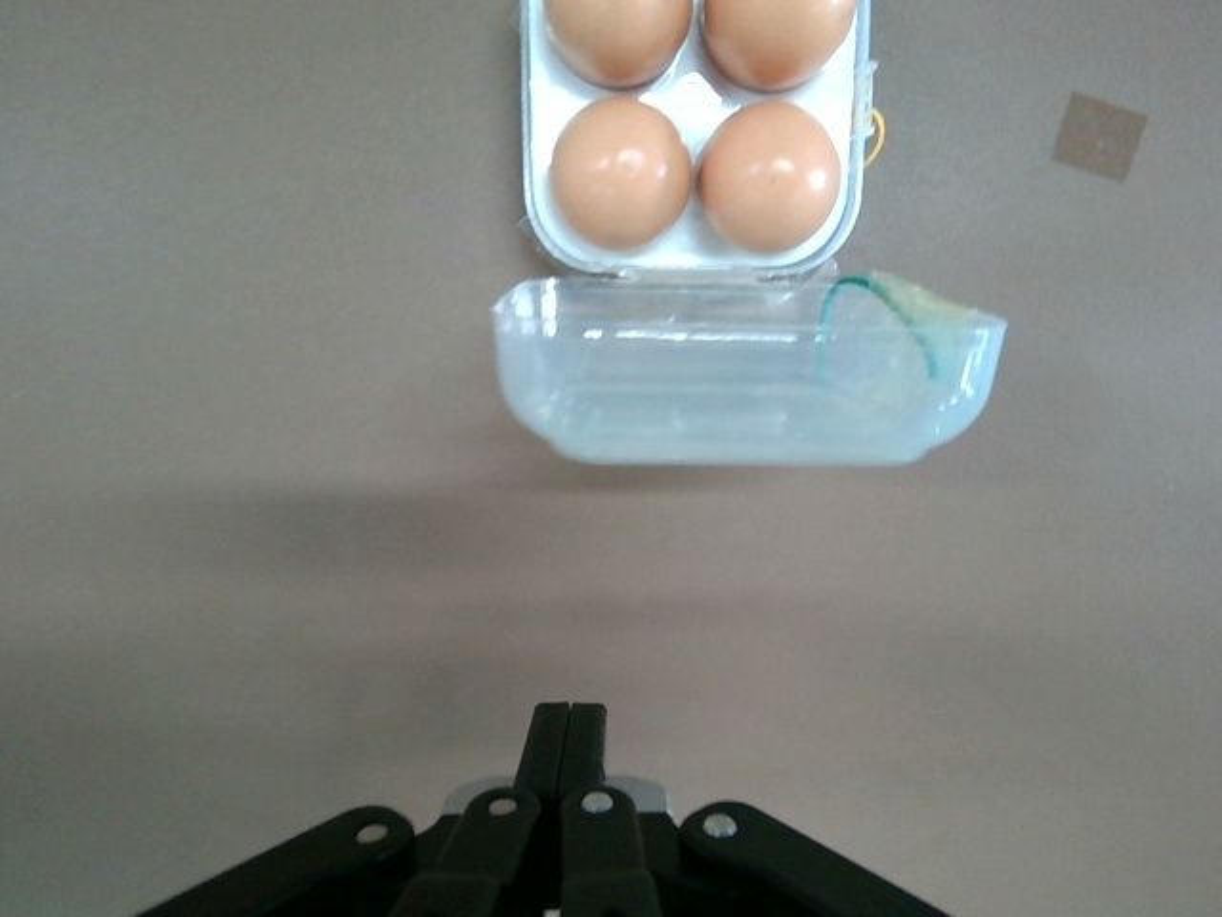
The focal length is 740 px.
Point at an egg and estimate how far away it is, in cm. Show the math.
Position in the image: (770, 46)
Edges: (707, 45), (839, 45)
Span in pixels = 839 - 707 = 132 px
Real span ≈ 3.6 cm
Depth = focal length * real span / span in pixels = 740 * 3.6 / 132 = 20.2 cm
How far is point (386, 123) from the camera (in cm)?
24.5
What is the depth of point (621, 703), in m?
0.28
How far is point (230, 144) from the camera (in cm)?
24.4
